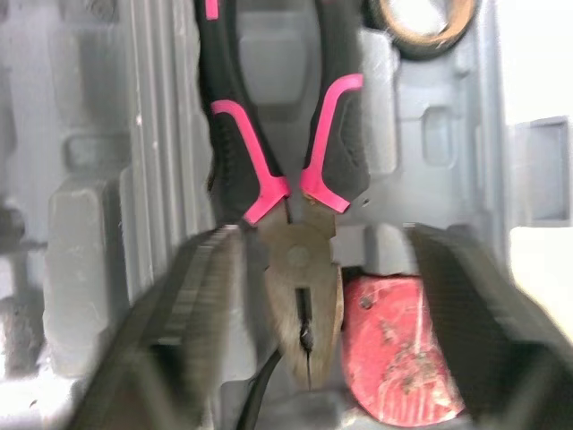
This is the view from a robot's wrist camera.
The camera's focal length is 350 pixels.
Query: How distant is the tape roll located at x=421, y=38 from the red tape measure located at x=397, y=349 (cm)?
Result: about 11.0cm
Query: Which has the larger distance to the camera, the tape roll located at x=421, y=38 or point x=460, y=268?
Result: the tape roll located at x=421, y=38
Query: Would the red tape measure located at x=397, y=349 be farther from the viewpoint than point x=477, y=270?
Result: yes
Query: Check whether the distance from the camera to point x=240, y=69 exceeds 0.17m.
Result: no
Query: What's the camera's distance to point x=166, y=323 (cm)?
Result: about 6.1cm
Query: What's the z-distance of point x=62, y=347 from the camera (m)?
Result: about 0.114m
